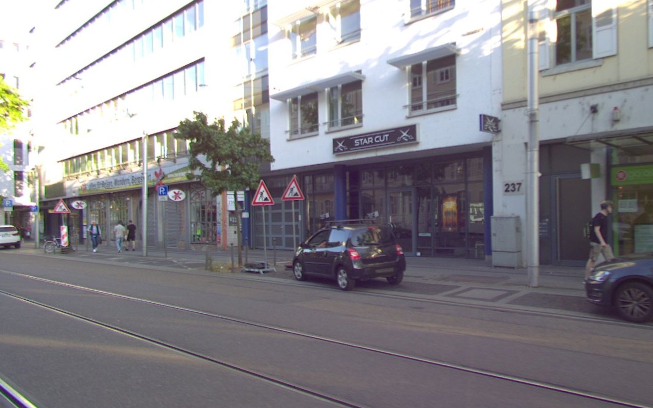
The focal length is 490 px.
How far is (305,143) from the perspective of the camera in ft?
66.6

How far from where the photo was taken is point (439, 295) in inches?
404

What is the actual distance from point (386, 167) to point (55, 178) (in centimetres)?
3429

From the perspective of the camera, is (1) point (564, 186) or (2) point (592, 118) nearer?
(2) point (592, 118)

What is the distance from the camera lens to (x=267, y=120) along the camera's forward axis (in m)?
23.4

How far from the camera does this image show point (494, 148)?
15.1 m

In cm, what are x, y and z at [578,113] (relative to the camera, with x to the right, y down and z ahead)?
(652, -228, 1234)

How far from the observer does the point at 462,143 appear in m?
14.9

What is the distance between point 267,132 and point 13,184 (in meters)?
46.4

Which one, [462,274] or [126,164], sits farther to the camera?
[126,164]

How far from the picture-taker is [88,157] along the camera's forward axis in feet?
126

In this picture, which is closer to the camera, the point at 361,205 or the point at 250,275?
the point at 250,275

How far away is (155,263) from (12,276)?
5.50 meters

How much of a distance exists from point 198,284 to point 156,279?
2.37 m

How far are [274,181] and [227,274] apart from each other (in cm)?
895

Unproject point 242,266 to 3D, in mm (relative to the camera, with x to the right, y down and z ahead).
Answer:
(-2871, 2102, 17368)

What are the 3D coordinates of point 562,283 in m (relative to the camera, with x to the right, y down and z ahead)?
(5.33, 1.74, 10.66)

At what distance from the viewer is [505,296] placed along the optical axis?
9585mm

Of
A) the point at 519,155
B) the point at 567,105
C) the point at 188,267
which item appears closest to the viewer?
the point at 567,105

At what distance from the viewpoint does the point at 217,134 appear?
16.4 metres

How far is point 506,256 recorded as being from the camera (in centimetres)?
1343

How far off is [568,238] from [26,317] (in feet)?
41.2

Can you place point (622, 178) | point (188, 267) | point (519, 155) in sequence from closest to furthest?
1. point (622, 178)
2. point (519, 155)
3. point (188, 267)
